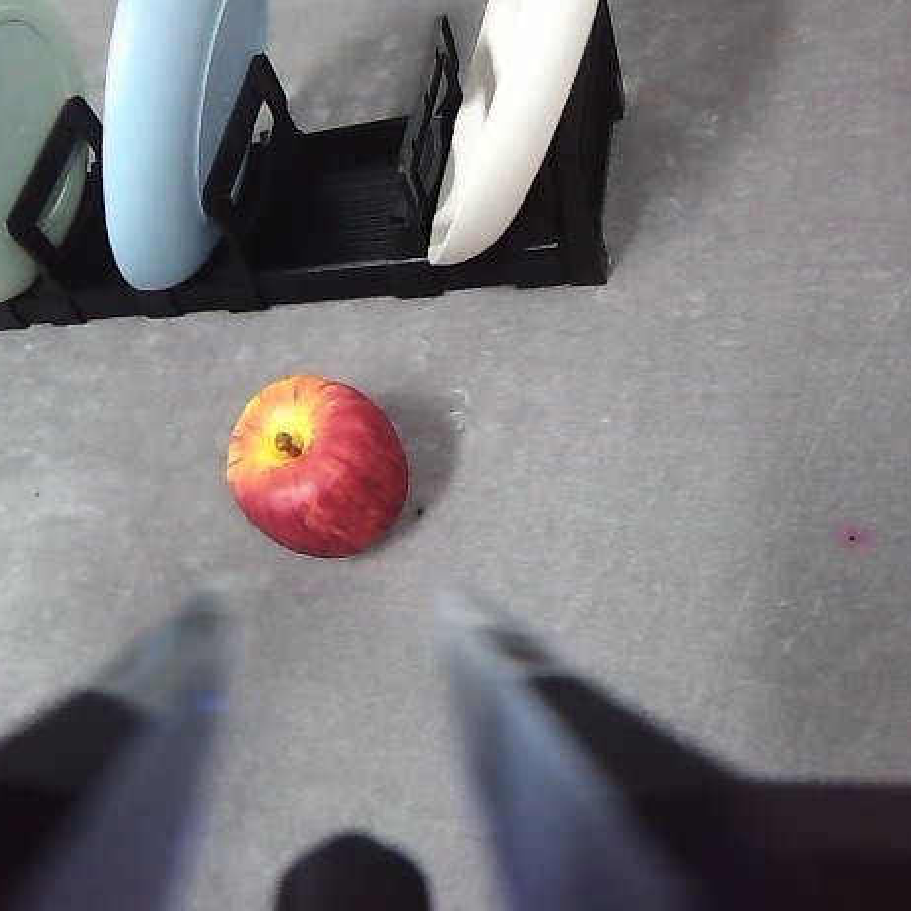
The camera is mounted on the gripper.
Relative to the gripper, the light blue plate @ 190,28 is on the left.
The remaining forward travel before the fingers are even with the light blue plate @ 190,28 is 10.7 inches.
Laterally, the apple @ 316,458 lies away from the gripper tips by 0.3 inches to the left.
In the camera picture, the vertical way to aim at the light blue plate @ 190,28 is up.
In camera coordinates, the apple @ 316,458 has a depth of 13.2 inches.
